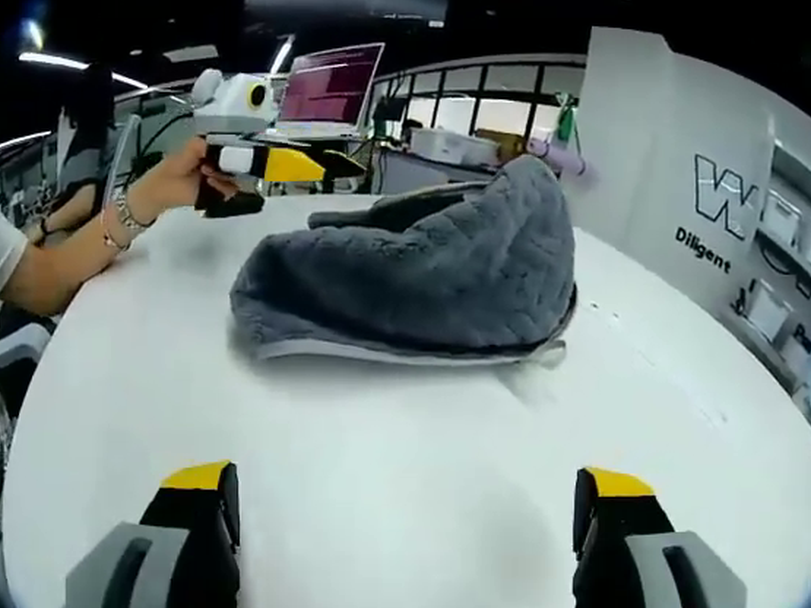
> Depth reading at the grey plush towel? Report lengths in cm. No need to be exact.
18 cm
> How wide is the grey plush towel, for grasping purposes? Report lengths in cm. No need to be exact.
10 cm
